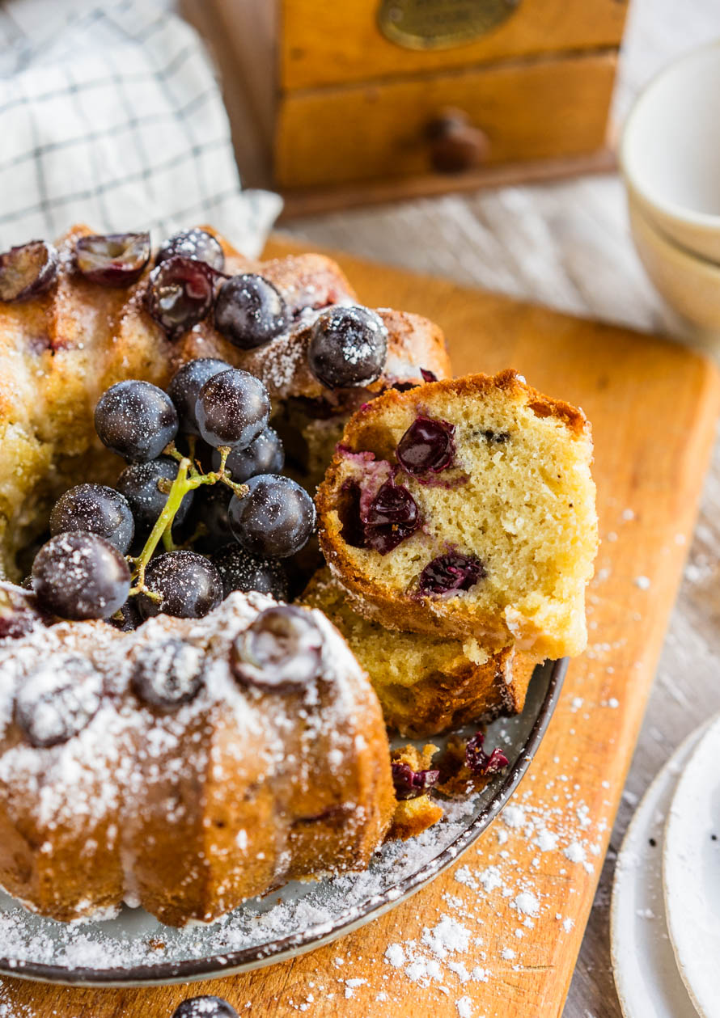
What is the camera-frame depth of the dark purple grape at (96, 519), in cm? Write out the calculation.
Opposite edges: (51, 510), (134, 531)
Real size across the line of sight ≈ 2.1 cm
Apparent size = √((134 - 51)² + (531 - 510)²) = 86 px
Focal length ≈ 2230 px
Distance = focal length × real size / apparent size = 2230 × 2.1 / 86 = 54.5 cm
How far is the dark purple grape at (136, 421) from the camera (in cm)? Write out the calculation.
Opposite edges: (94, 421), (178, 421)
Real size across the line of sight ≈ 2.1 cm
Apparent size = 178 - 94 = 84 px
Distance = focal length × real size / apparent size = 2230 × 2.1 / 84 = 55.8 cm
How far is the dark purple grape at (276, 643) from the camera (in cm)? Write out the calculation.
Opposite edges: (231, 649), (322, 649)
Real size across the line of sight ≈ 2.1 cm
Apparent size = 322 - 231 = 91 px
Distance = focal length × real size / apparent size = 2230 × 2.1 / 91 = 51.5 cm
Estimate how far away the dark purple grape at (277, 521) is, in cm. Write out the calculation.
Opposite edges: (228, 516), (315, 516)
Real size across the line of sight ≈ 2.2 cm
Apparent size = 315 - 228 = 87 px
Distance = focal length × real size / apparent size = 2230 × 2.2 / 87 = 56.4 cm
